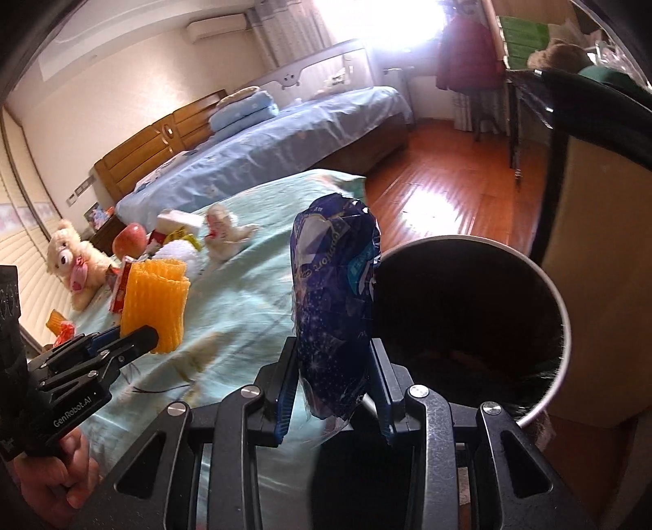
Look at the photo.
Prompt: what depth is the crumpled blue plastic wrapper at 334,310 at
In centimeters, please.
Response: Roughly 9.8 cm.

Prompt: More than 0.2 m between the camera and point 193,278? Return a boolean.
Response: True

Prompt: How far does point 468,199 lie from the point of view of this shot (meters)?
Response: Roughly 1.063 m.

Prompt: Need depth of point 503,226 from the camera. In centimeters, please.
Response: Roughly 86.7 cm.

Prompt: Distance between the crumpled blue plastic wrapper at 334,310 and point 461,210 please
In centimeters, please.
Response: Roughly 115.5 cm.

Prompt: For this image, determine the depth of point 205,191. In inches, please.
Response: Roughly 27.1 in.

